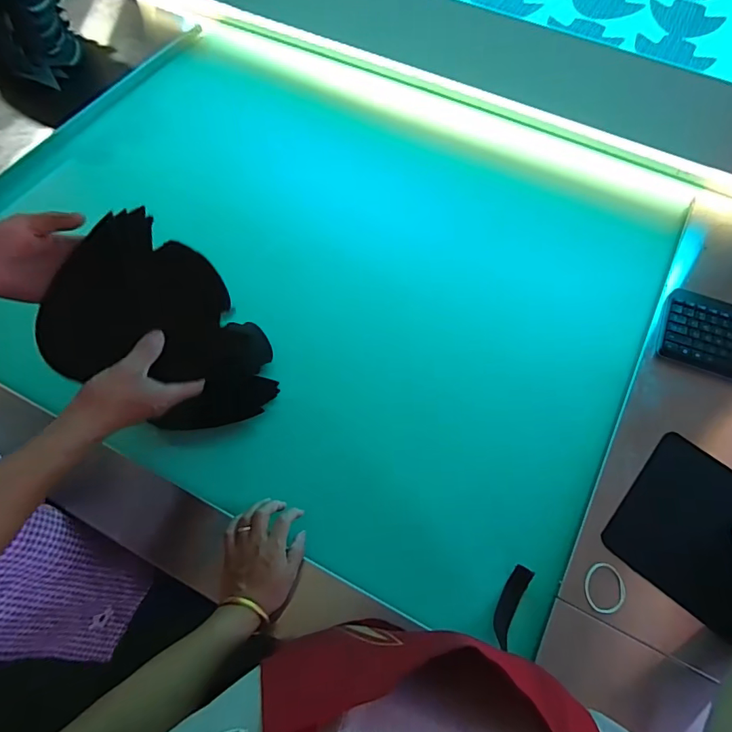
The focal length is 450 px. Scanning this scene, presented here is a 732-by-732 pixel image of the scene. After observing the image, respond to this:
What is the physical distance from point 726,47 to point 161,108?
141.2cm

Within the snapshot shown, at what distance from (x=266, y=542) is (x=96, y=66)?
118.8 centimetres

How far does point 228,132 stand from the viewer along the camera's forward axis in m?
1.172

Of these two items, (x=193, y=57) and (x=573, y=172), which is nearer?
(x=573, y=172)

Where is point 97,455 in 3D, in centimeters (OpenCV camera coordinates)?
(-39.6, 14.0, 74.2)

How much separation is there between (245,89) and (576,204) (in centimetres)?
84.3

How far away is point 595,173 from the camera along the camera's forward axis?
89.5 cm

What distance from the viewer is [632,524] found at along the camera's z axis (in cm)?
56.5

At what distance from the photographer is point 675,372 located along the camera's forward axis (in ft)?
2.072

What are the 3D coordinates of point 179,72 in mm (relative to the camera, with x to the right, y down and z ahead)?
(-426, -696, 1184)

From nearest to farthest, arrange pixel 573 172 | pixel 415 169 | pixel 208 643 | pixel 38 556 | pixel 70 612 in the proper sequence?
pixel 208 643 → pixel 38 556 → pixel 70 612 → pixel 573 172 → pixel 415 169

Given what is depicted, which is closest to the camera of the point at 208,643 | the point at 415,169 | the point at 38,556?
the point at 208,643

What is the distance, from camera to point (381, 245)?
1197mm

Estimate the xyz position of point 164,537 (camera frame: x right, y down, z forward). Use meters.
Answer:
(-0.324, 0.289, 0.792)

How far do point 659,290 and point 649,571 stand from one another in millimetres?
492

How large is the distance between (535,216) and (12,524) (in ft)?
3.278

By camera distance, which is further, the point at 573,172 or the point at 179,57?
the point at 179,57

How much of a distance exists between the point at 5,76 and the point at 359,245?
0.825 metres

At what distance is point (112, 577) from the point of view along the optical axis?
2.477 ft

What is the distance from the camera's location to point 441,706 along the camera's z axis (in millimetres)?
249

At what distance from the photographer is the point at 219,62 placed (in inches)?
47.11

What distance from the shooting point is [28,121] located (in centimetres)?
110.3

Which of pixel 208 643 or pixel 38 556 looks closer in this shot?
pixel 208 643
